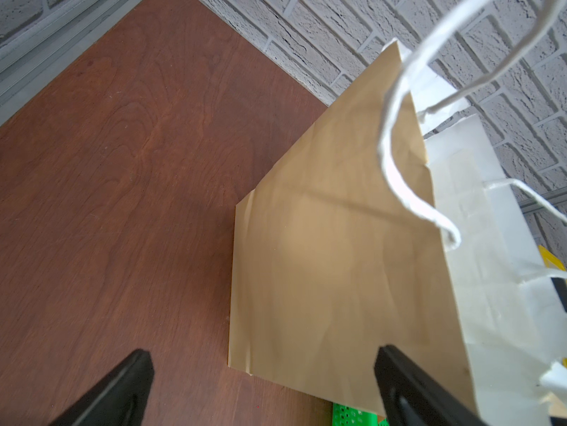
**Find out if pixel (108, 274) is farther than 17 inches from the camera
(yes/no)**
No.

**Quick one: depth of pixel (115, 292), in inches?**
About 9.4 inches.

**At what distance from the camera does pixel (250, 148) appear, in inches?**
Maybe 16.4 inches.

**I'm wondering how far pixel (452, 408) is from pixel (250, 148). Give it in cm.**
Approximately 39.6 centimetres.

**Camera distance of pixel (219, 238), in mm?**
Pixel (219, 238) sits about 327 millimetres away.

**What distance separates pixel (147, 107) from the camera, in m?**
I'd estimate 0.332 metres.

